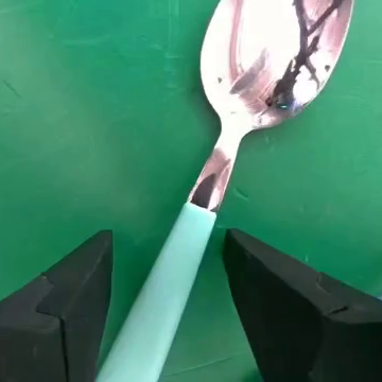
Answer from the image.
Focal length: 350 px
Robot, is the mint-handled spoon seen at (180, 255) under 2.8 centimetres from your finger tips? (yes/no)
yes
